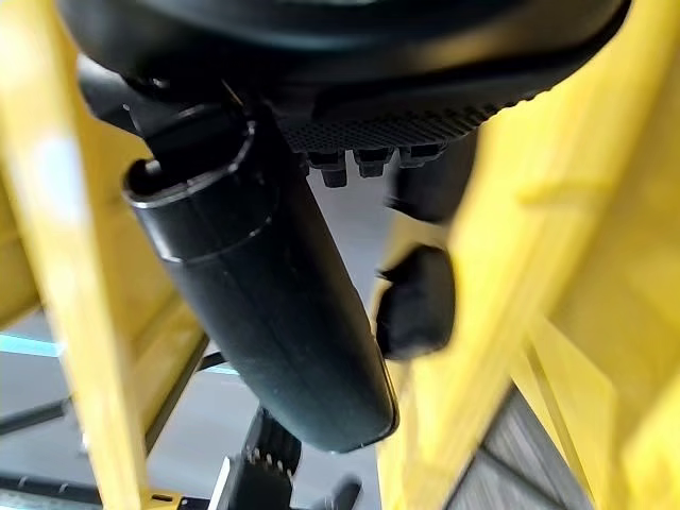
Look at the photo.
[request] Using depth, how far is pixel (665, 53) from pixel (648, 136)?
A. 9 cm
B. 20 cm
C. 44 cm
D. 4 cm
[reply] D.
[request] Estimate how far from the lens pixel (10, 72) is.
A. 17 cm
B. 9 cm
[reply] A.
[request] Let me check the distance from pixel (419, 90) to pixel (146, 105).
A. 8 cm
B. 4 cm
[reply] B.
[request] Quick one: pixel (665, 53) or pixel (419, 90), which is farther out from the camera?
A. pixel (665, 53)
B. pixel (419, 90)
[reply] A.
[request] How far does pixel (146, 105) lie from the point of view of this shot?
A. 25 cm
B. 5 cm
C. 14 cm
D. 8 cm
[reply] B.
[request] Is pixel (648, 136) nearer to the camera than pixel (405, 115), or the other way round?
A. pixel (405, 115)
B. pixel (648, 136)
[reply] A.
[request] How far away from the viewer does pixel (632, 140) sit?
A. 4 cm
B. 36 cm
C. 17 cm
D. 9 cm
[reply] C.
